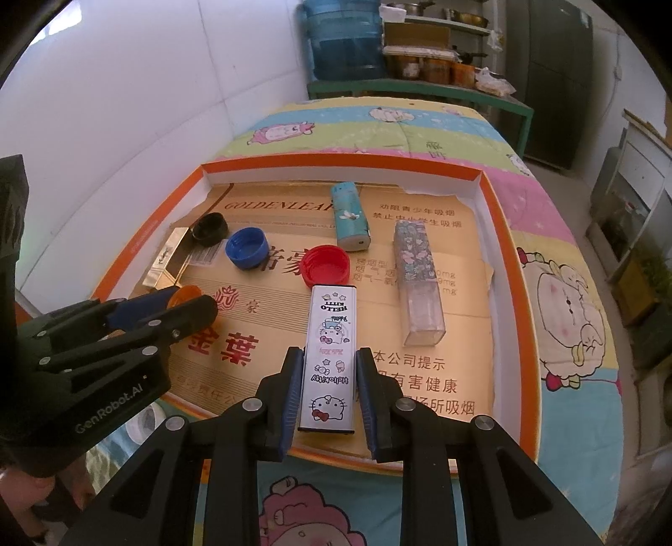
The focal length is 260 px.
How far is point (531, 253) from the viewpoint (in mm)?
166

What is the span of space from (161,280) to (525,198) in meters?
0.357

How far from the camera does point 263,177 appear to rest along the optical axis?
0.818 feet

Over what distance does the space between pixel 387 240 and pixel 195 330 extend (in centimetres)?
13.9

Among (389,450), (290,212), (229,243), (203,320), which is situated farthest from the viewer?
(290,212)

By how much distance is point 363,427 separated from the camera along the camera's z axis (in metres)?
0.111

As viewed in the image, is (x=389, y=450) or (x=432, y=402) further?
(x=432, y=402)

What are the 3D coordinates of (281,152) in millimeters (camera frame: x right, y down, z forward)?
(-67, -182, 312)

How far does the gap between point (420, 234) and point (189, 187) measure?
24.0cm

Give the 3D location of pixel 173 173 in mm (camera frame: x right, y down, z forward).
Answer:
(-232, -167, 302)

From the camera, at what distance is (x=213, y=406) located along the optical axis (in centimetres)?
12.2

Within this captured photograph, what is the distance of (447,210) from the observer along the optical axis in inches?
7.77

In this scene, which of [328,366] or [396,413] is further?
[328,366]

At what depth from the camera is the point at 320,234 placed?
0.620ft

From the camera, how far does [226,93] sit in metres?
0.359

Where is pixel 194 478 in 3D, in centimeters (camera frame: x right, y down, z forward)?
(-4.0, 5.6, 5.3)

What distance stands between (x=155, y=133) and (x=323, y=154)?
0.826 ft

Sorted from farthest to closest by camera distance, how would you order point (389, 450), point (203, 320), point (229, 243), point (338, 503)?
point (229, 243) > point (203, 320) > point (338, 503) > point (389, 450)

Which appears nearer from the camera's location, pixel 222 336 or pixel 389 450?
pixel 389 450

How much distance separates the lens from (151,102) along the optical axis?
218 mm

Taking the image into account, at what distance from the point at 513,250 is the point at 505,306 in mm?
35

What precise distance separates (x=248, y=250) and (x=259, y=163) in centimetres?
11.8

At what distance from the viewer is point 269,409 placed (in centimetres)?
7.6
